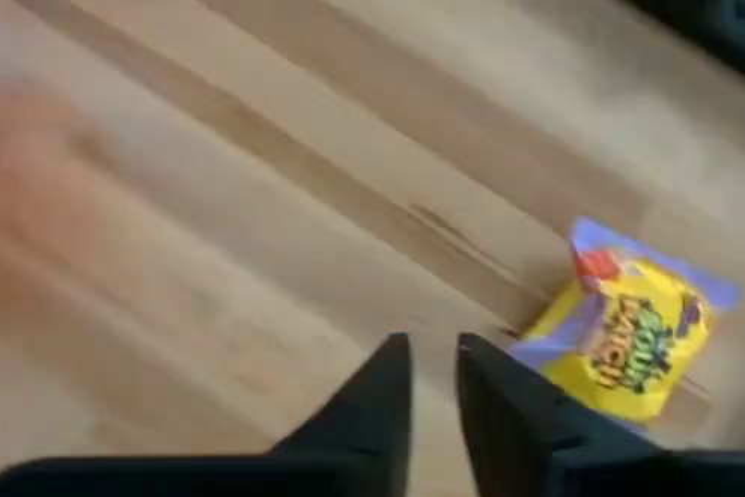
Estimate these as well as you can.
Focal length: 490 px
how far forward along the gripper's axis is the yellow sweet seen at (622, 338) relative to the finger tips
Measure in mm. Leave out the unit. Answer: 81
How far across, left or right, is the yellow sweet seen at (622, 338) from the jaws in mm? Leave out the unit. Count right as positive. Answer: +83
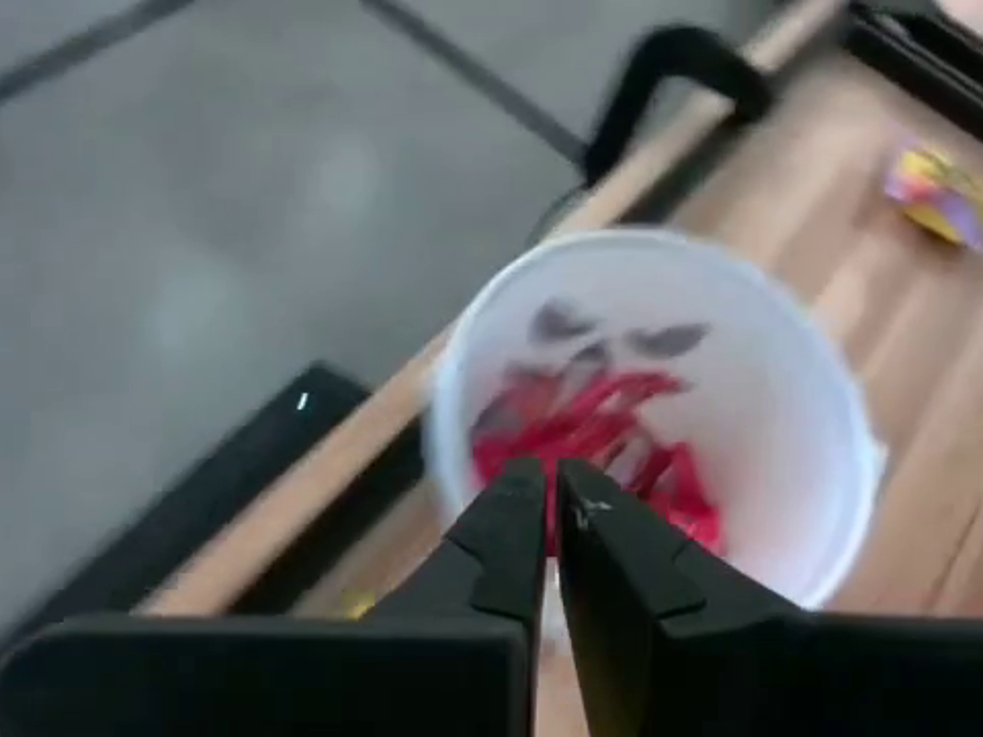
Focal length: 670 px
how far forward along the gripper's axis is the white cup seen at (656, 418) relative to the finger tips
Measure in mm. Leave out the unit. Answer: 181
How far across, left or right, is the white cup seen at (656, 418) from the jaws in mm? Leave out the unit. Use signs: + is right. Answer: +63
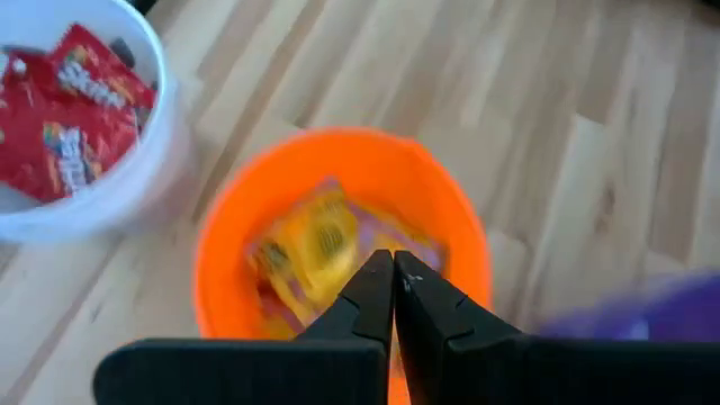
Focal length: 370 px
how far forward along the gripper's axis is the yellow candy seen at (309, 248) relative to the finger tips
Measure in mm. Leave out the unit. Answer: 99
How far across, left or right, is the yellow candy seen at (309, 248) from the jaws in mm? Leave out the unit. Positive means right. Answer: -42
